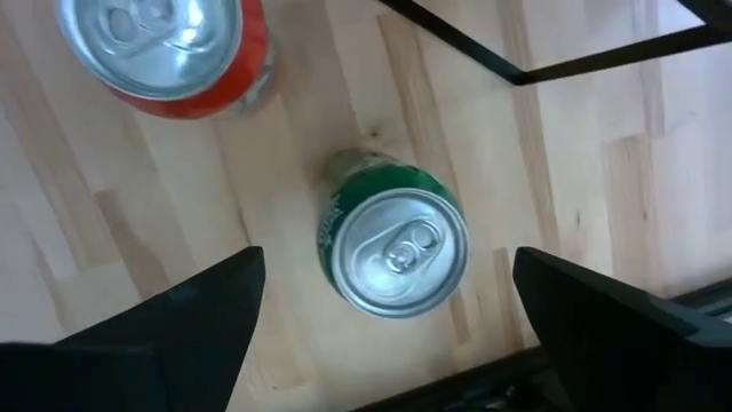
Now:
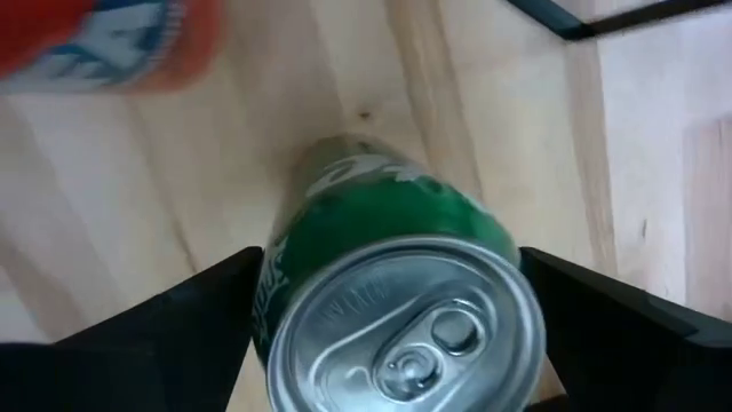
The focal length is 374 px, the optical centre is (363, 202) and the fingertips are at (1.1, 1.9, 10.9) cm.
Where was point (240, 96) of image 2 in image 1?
[289, 121]
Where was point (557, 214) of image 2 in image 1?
[513, 206]
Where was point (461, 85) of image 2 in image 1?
[441, 113]
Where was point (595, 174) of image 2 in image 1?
[539, 176]
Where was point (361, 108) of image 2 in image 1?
[372, 129]
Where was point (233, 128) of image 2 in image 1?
[283, 143]
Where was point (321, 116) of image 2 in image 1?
[344, 136]
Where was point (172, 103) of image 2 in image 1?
[244, 126]
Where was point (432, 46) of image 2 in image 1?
[420, 87]
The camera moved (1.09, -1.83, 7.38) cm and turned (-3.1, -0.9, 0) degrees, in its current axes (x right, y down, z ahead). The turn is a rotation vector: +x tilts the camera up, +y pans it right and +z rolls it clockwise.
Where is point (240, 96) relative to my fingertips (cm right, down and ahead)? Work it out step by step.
Same point in image 1: (289, 121)
Lens distortion: small
With the camera's turn undone = (289, 121) rotated by (3.1, 0.9, 0) degrees = (294, 100)
Parallax in x = 294 - 240 = 54 px
Pixels from centre = 294 - 363 = -69 px
Depth = (focal length × move right - pixels from centre × move ahead) / parallax = (374 × 1.09 - (-69) × 7.38) / 54 = (407.66 - (-509.22)) / 54 = 916.88 / 54 = 17.0 cm
Right of the camera = (x - centre x) × depth / focal length = (240 - 363) × 17.0 / 374 = -5.6 cm
Down from the camera = (y - centre y) × depth / focal length = (96 - 202) × 17.0 / 374 = -4.8 cm
Offset = (right, down, depth) - fingertips = (-5.6, -4.8, 17.0) - (1.1, 1.9, 10.9) = (-6.7, -6.7, 6.1) cm
Would closing now pinch that exact spot? no
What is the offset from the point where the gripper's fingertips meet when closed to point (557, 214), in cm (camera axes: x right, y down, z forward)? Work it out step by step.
Same point in image 1: (513, 206)
Lens distortion: small
With the camera's turn undone = (513, 206) rotated by (3.1, 0.9, 0) degrees = (520, 186)
Parallax in x = 520 - 557 = -37 px
Pixels from centre = 520 - 363 = 157 px
Depth = (focal length × move right - pixels from centre × move ahead) / parallax = (374 × 1.09 - 157 × 7.38) / (-37) = (407.66 - 1158.66) / (-37) = -751 / (-37) = 20.3 cm
Right of the camera = (x - centre x) × depth / focal length = (557 - 363) × 20.3 / 374 = 10.5 cm
Down from the camera = (y - centre y) × depth / focal length = (214 - 202) × 20.3 / 374 = 0.7 cm
Offset = (right, down, depth) - fingertips = (10.5, 0.7, 20.3) - (1.1, 1.9, 10.9) = (9.4, -1.2, 9.4) cm
Would closing now pinch that exact spot? no
